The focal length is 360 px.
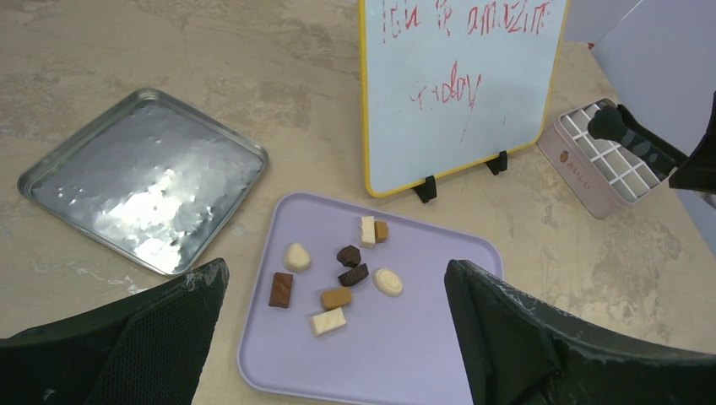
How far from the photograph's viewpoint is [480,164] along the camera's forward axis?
0.575 m

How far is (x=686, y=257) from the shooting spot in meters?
0.628

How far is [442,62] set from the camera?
16.75 inches

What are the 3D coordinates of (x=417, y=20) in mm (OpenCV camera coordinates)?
(58, -197, 384)

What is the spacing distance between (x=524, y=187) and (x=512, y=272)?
158mm

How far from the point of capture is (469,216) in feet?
1.707

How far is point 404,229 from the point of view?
1.555ft

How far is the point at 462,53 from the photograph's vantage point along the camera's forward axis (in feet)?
1.431

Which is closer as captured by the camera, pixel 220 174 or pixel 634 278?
pixel 220 174

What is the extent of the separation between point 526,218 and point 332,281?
0.324 metres

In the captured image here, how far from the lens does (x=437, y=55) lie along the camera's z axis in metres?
0.418

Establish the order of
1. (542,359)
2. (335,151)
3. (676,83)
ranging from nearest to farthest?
(542,359) → (335,151) → (676,83)

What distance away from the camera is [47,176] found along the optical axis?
1.215 feet

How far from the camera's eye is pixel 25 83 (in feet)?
1.346

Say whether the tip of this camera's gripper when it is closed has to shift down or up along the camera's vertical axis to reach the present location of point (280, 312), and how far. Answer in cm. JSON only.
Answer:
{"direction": "down", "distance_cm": 8.7}

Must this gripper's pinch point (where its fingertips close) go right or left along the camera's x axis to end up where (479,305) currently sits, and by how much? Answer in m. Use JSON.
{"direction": "right", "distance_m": 0.047}

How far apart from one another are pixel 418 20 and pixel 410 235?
0.827 feet

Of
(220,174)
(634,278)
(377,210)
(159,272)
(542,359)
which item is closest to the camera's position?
(542,359)

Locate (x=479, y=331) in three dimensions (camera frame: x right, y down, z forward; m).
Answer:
(0.039, 0.043, 0.123)

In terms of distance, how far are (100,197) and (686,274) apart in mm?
865

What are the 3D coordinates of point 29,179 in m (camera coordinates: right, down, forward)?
(-0.336, -0.027, 0.361)

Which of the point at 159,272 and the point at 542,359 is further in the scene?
the point at 159,272

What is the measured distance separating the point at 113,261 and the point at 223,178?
14.0 centimetres

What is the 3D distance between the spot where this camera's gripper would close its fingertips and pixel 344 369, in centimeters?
26.9

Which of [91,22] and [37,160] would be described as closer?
[37,160]

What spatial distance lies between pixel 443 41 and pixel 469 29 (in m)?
0.041

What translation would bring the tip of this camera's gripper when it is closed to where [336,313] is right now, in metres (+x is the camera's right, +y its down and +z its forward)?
(-0.021, 0.089, 0.236)
